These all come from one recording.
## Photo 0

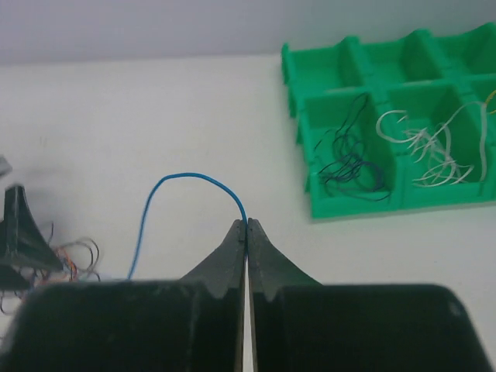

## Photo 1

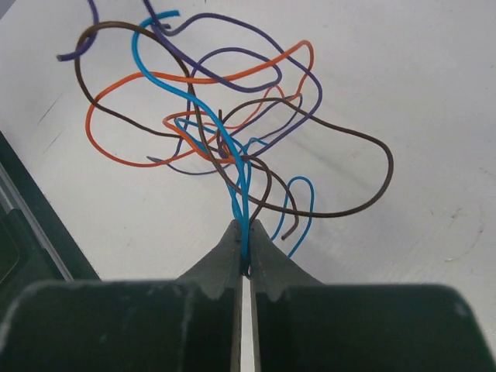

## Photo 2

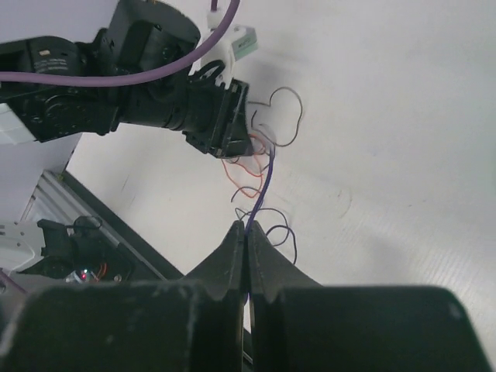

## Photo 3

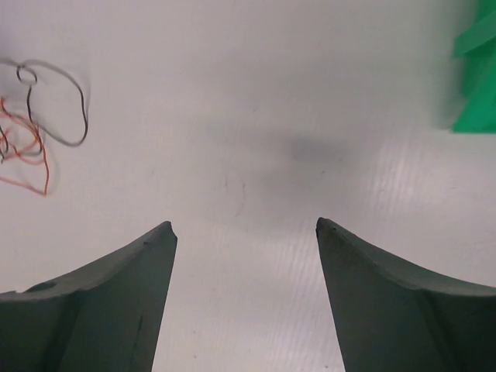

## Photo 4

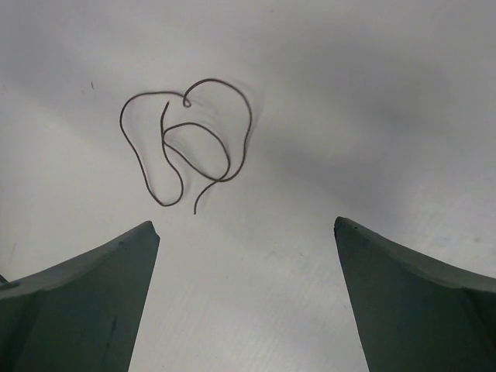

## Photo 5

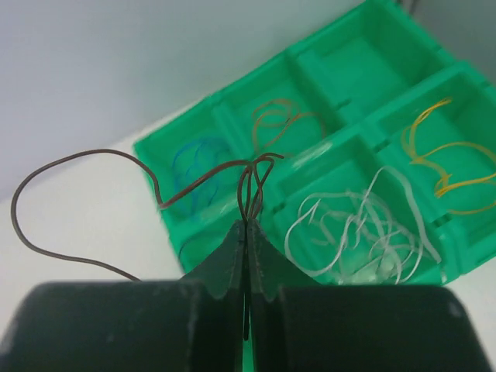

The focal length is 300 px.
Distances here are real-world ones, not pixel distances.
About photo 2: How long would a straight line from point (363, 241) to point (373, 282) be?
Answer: approx 5.1 cm
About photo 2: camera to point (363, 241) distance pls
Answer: Roughly 38.4 cm.
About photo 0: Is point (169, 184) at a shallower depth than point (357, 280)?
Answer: no
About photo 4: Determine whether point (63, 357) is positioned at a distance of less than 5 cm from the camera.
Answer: no
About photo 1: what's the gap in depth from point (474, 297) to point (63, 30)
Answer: It's 19.1 cm farther away.
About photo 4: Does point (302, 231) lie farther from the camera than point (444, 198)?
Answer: yes
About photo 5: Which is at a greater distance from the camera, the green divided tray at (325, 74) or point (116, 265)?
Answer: It would be point (116, 265).
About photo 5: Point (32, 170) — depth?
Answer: Roughly 48.5 cm from the viewpoint.
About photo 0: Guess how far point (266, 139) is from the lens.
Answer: Around 51.5 cm.
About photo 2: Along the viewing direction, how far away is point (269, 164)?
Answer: Its depth is about 45.6 cm.
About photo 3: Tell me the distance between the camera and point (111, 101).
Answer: About 29.5 cm.
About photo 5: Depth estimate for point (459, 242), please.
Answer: Point (459, 242) sits about 27.3 cm away.
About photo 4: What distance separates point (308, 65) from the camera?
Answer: Its depth is about 21.3 cm.
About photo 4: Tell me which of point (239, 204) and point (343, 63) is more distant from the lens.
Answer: Point (239, 204) is further away.
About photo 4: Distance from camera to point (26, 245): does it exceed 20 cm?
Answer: yes
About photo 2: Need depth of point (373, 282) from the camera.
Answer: 37.0 cm or so.
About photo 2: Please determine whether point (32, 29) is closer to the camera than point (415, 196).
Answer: no
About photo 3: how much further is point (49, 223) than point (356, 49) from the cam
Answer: Around 11.8 cm deeper.
